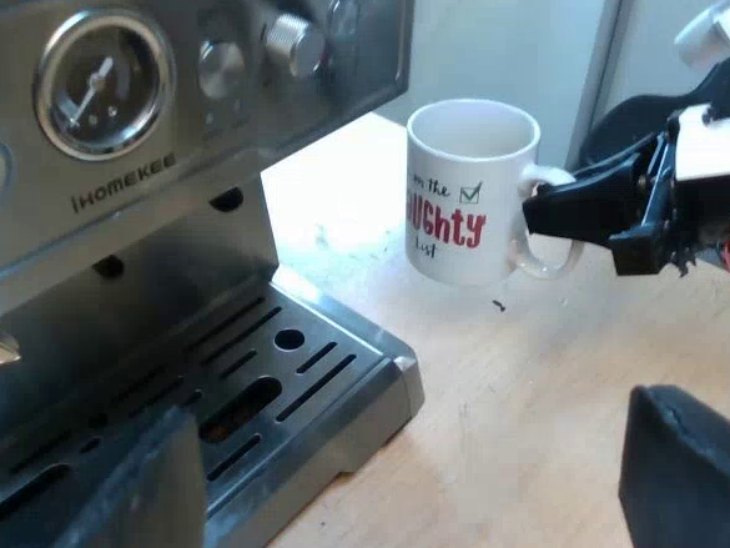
<question>How far apart, point to point, are the knob near (293, 41) and the espresso machine near (166, 101)?</question>
<answer>2.0 inches</answer>
<question>Please tell me the depth of the knob near (293, 41) as seen from the camera.</question>
<answer>10.5 inches</answer>
<question>What's the z-distance of the wooden table near (540, 401) from the camera?</question>
<answer>19.9 inches</answer>
<question>Camera-to-point (125, 318) range?</question>
<answer>16.7 inches</answer>
<question>If I drew a straight line from the wooden table near (540, 401) to the pressure gauge near (101, 83), how long would it be?</question>
<answer>14.5 inches</answer>
<question>Estimate the camera's range to point (302, 336).</question>
<answer>18.3 inches</answer>
<question>Which one is more in the foreground, the pressure gauge near (101, 83) or point (196, 326)?</question>
<answer>The pressure gauge near (101, 83)</answer>
